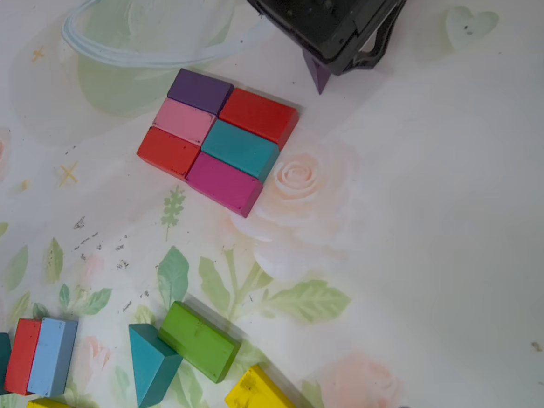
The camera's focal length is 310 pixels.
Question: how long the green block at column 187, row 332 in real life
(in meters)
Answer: 0.061 m

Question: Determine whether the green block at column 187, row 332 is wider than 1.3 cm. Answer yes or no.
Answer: yes

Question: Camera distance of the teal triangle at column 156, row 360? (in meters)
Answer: 0.222 m

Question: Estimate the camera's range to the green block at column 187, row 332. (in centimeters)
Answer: 23.6 cm

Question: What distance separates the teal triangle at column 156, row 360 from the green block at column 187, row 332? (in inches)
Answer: 1.1 in

